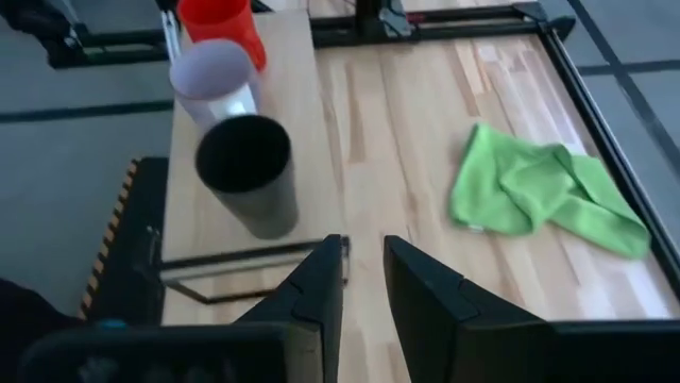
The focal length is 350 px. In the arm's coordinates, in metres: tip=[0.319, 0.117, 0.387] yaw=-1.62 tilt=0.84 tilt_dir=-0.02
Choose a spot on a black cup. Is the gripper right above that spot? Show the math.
Black cup: pixel (247, 171)
Spot straight below the gripper: (357, 342)
Gap right in the picture ~ -0.104 m
Gap up in the picture ~ 0.134 m
Picture right, in the arm's axes = (cos(yaw), sin(yaw)) = (cos(-1.62), sin(-1.62)) = (-0.049, -0.999)
Picture up, in the arm's axes = (-sin(yaw), cos(yaw)) = (0.999, -0.049)
Move = gap right * picture right + gap up * picture up = -0.104 * (-0.049, -0.999) + 0.134 * (0.999, -0.049) = (0.139, 0.097) m
Goal = tip + move = (0.319, 0.117) + (0.139, 0.097) = (0.458, 0.214) m
Distance to move = sqrt(0.139**2 + 0.097**2) = 0.169 m
Lined up (within 0.02 m)? 0.169 >= 0.02, so no
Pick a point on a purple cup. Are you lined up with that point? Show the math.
Purple cup: pixel (214, 75)
Spot straight below the gripper: (357, 342)
Gap right in the picture ~ -0.157 m
Gap up in the picture ~ 0.261 m
Picture right, in the arm's axes = (cos(yaw), sin(yaw)) = (cos(-1.62), sin(-1.62)) = (-0.049, -0.999)
Picture up, in the arm's axes = (-sin(yaw), cos(yaw)) = (0.999, -0.049)
Move = gap right * picture right + gap up * picture up = -0.157 * (-0.049, -0.999) + 0.261 * (0.999, -0.049) = (0.268, 0.144) m
Goal = tip + move = (0.319, 0.117) + (0.268, 0.144) = (0.587, 0.261) m
Distance to move = sqrt(0.268**2 + 0.144**2) = 0.304 m
Lined up (within 0.02 m)? 0.304 >= 0.02, so no
